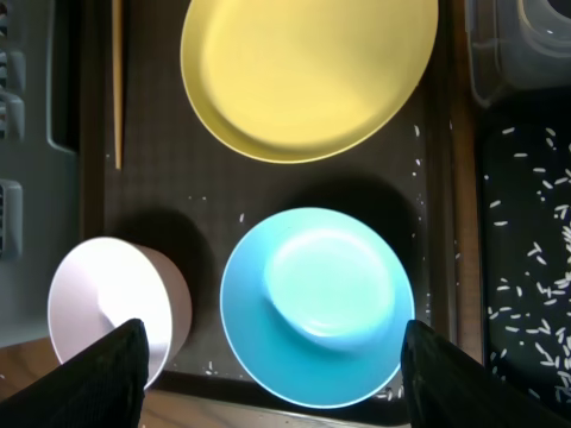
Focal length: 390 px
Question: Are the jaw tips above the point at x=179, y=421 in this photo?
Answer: yes

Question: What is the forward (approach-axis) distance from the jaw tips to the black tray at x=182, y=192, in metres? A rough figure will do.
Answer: 0.23

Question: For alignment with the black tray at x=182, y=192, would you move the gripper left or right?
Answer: left

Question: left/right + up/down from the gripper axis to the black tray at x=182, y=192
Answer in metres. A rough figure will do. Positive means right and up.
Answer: -0.07, -0.05

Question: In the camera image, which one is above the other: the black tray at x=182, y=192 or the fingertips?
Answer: the black tray at x=182, y=192

